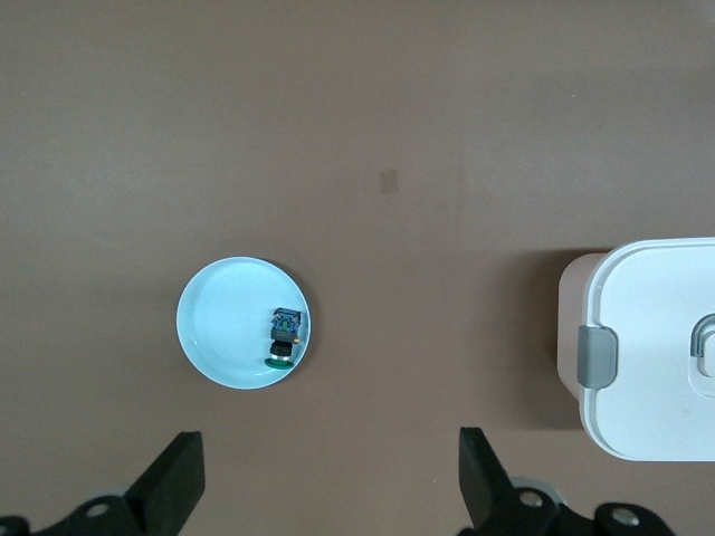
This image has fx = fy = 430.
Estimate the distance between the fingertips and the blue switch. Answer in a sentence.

The straight-line distance between the gripper tips and the blue switch is 16.6 inches.

